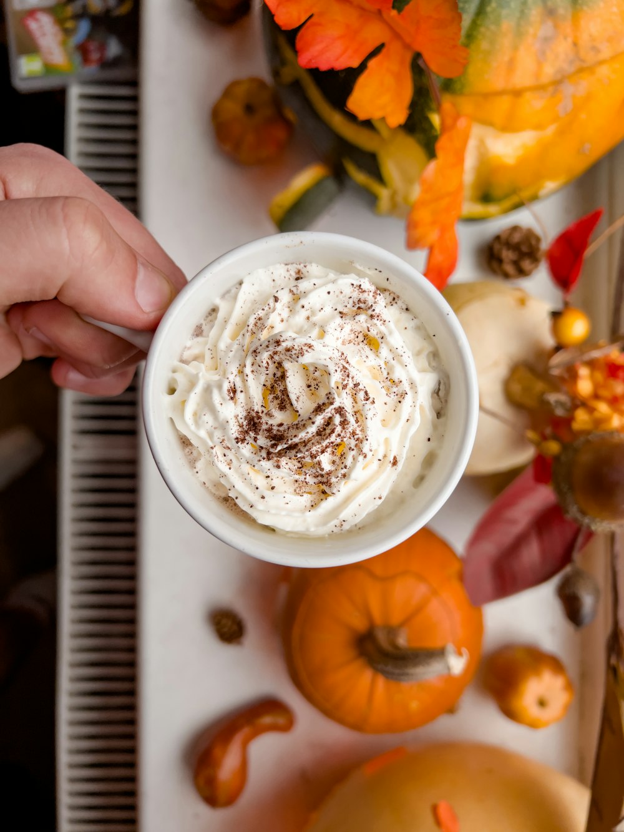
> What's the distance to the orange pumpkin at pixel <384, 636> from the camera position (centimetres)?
~42.3 cm
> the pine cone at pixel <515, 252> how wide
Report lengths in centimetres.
~2.4 cm
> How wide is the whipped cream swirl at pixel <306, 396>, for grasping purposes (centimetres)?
~8.1 cm
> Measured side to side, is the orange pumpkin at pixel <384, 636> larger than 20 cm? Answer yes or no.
no
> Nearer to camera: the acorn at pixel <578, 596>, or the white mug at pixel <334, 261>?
the white mug
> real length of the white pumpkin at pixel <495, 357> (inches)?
~2.9 in
